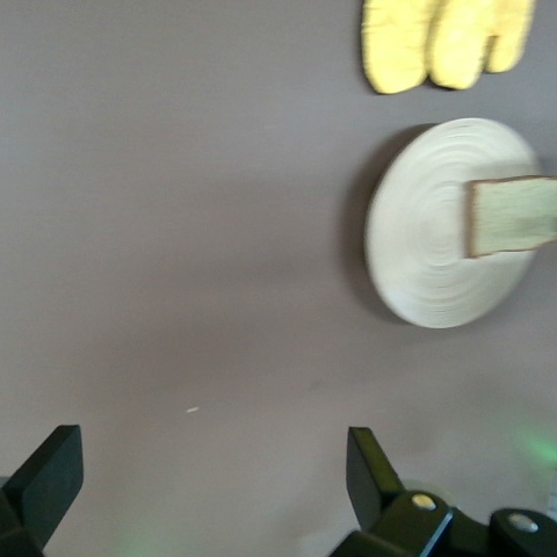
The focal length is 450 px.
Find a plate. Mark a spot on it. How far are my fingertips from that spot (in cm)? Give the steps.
Where the fingertips would meet: pixel (214, 453), depth ≈ 16.4 cm
Plate: pixel (426, 279), depth ≈ 67.3 cm
Forward = object depth - fingertip depth = 67.3 - 16.4 = 50.9 cm
Right of the fingertips ≈ 28.6 cm
Down from the fingertips ≈ -6.9 cm
Straight-line distance = sqrt(forward^2 + right^2 + down^2) = sqrt(50.9^2 + 28.6^2 + (-6.9)^2) = 58.8 cm
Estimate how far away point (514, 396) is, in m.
0.829
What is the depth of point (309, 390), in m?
0.684
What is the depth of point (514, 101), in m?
0.666
